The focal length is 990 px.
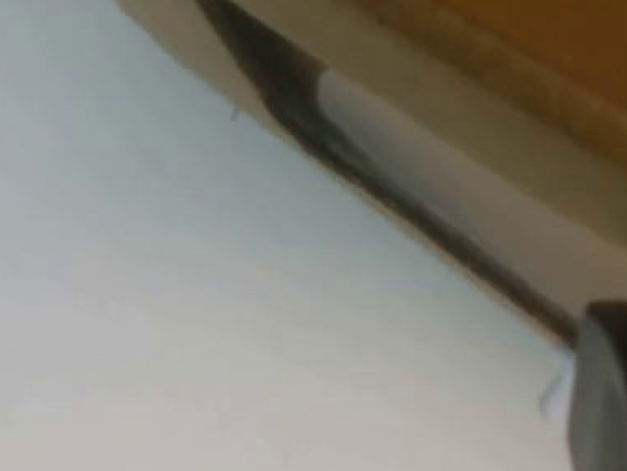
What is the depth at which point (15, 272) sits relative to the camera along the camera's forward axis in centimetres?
40.0

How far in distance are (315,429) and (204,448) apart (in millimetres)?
41

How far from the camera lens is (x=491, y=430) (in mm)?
357

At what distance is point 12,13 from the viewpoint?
0.441 metres

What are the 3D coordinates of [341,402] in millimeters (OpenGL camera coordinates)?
(10, -61, -366)

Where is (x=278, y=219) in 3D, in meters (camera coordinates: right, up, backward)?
(-0.014, 0.006, -0.392)

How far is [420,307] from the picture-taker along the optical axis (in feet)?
1.227

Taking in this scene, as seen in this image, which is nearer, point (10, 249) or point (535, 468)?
point (535, 468)

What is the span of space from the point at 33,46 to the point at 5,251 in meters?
0.095

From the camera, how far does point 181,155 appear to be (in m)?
0.407

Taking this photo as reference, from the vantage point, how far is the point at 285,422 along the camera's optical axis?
0.367 metres

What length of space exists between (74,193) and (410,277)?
5.62 inches

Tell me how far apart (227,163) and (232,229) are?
0.029 metres

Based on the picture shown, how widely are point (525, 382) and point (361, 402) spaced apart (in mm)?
59

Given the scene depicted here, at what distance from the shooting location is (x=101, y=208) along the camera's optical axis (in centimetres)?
40.4

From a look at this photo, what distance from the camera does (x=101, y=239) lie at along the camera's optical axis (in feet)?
1.311

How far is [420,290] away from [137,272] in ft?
0.366

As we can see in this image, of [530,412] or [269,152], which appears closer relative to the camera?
[530,412]

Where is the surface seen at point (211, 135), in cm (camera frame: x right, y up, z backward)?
(-4.2, 4.1, -40.8)

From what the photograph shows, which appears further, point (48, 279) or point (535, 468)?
point (48, 279)

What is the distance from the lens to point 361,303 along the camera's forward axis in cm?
37.7
